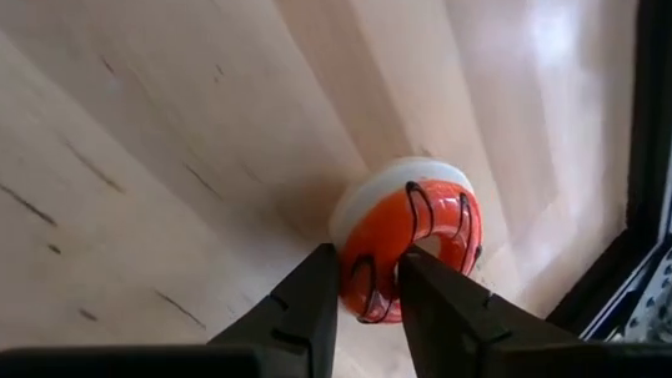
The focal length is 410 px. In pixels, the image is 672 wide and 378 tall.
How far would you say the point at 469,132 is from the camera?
0.15 metres

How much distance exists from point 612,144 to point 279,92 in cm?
21.1

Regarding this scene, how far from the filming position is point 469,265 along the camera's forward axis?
11.5cm

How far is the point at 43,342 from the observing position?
0.290ft

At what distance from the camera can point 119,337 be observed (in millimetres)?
99

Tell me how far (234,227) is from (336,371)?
0.09 metres

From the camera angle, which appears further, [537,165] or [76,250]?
[537,165]

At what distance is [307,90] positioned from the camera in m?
0.10

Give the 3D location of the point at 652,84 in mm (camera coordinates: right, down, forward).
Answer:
(156, -52, 200)

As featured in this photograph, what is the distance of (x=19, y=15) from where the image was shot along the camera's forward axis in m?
0.07

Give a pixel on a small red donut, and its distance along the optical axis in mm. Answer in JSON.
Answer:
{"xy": [386, 233], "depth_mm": 97}

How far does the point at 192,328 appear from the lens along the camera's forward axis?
11.1 cm

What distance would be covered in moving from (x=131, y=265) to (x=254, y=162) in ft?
0.12

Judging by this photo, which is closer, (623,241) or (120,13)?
(120,13)

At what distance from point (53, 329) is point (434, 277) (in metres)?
0.08

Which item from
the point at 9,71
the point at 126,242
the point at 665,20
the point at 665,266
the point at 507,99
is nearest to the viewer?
the point at 9,71

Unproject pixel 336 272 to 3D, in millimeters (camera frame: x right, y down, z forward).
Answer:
(0, 19, 91)

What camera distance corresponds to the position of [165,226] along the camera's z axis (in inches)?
3.74
